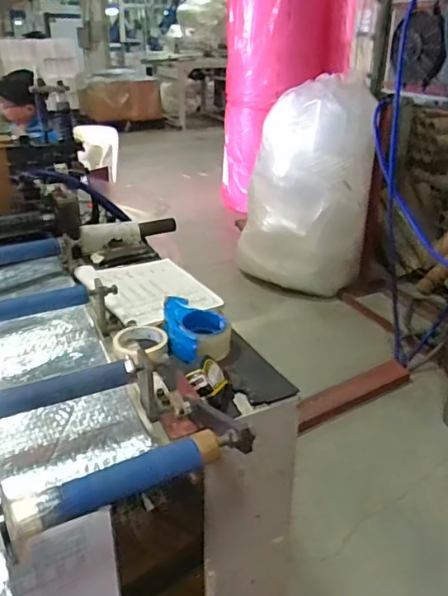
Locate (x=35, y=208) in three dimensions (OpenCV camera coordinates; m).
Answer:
(-0.476, -0.224, 1.295)

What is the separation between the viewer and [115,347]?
0.910 m

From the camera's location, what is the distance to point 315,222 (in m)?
2.569

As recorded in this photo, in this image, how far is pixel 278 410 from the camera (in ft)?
2.721

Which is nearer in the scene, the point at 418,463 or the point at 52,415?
the point at 52,415

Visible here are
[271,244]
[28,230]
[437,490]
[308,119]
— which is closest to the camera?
[28,230]

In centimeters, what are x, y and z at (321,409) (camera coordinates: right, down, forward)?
(37.3, 42.8, 201.3)

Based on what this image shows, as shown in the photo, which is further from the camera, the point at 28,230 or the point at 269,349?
the point at 269,349

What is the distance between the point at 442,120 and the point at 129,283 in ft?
6.381

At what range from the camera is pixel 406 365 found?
2.119 meters

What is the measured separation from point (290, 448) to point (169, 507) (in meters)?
0.230

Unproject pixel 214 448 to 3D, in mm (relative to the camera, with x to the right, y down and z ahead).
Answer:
(-10, 170, 589)

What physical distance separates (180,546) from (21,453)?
0.288 metres

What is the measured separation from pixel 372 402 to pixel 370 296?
840 mm

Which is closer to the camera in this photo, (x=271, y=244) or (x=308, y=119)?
(x=308, y=119)

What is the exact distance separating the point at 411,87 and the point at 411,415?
1.414 metres

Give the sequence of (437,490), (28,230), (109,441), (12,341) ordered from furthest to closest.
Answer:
(437,490) > (28,230) > (12,341) > (109,441)

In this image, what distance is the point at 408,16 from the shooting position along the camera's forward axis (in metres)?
2.009

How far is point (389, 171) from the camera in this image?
6.812 ft

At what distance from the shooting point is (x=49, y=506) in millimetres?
503

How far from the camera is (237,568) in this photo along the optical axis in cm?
95.8

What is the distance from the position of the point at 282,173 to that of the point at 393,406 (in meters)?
1.182

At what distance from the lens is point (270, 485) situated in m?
0.889
